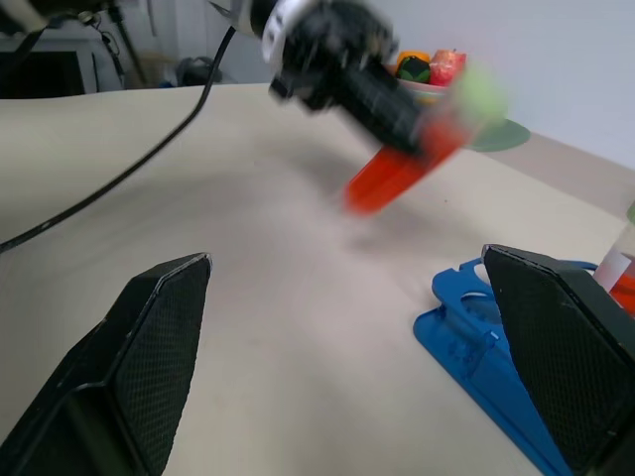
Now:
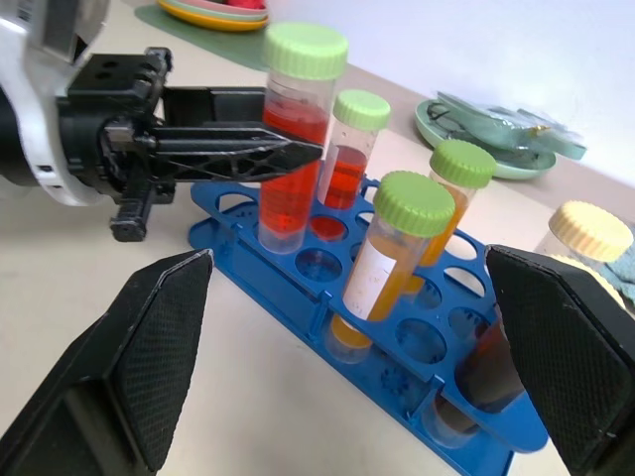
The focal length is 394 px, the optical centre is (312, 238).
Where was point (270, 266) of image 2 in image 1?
hidden
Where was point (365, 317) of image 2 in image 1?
out of view
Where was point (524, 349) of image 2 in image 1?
on the gripper
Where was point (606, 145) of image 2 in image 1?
out of view
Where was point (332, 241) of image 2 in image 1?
hidden
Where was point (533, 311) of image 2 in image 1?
on the gripper
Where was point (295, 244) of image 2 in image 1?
hidden
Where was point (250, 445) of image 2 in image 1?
out of view
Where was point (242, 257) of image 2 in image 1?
[491, 370]
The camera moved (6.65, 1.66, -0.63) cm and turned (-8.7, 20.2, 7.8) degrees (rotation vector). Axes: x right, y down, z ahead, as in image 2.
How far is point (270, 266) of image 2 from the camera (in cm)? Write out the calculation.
Same point in image 1: hidden, so can't triangulate
Estimated depth ≈ 23.4 cm
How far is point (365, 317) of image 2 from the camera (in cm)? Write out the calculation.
Same point in image 1: out of view, so can't triangulate
Estimated depth ≈ 20.4 cm
